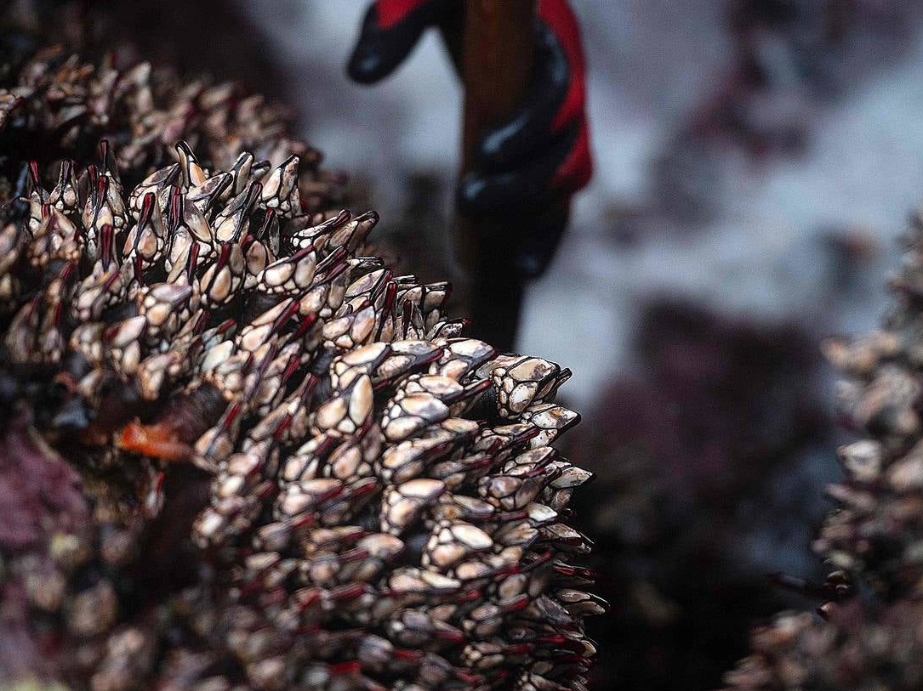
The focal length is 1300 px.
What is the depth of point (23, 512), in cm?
58.2
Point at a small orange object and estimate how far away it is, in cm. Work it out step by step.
Pixel: (155, 442)
Edge pixels: (122, 432), (193, 453)
Size in the image = √((193 − 122)² + (453 − 432)²) = 74 px
Real size ≈ 3.6 cm
Distance = focal length × real size / size in the image = 1300 × 3.6 / 74 = 63.2 cm
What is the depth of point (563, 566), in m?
0.680
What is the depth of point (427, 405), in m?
0.638
